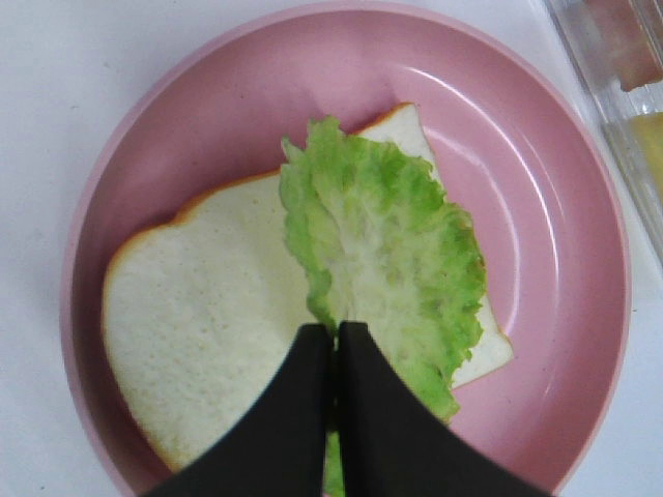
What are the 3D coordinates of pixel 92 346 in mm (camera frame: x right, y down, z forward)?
(-75, 38, 164)

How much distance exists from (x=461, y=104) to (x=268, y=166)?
0.271ft

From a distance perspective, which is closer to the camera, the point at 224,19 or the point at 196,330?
the point at 196,330

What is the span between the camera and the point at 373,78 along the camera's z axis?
200mm

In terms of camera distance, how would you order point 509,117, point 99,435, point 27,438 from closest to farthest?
1. point 99,435
2. point 27,438
3. point 509,117

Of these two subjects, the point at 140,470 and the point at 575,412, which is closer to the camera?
the point at 140,470

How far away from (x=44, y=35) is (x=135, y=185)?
68 mm

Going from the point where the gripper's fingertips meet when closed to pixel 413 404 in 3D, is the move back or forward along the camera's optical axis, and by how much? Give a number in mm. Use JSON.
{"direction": "back", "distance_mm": 38}

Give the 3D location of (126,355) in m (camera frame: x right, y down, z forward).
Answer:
(-0.064, 0.041, 0.162)

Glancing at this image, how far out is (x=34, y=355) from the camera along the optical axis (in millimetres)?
184

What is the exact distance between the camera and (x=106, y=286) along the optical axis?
6.31 inches

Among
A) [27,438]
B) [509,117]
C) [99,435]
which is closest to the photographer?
[99,435]

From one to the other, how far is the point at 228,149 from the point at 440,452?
0.14 metres

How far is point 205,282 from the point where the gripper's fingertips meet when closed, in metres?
0.06

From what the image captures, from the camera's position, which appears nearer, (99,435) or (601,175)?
(99,435)

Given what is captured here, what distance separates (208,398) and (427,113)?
0.14 m

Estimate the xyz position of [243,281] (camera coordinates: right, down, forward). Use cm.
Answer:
(-2.9, 1.9, 17.2)

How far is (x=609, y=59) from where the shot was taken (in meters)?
0.22

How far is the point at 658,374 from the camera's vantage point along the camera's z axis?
0.826ft

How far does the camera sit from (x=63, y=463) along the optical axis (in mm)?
186

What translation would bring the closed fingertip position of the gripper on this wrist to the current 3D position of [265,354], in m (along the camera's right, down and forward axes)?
(-0.021, 0.012, 0.052)

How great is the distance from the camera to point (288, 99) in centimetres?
19.5

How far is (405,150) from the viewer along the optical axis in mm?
189

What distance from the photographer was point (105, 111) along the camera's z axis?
18.9 centimetres

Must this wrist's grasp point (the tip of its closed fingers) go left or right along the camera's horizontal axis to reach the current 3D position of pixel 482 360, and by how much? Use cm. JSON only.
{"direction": "right", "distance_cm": 5.9}

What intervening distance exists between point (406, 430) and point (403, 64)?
0.16 meters

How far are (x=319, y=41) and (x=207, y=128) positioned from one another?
52 millimetres
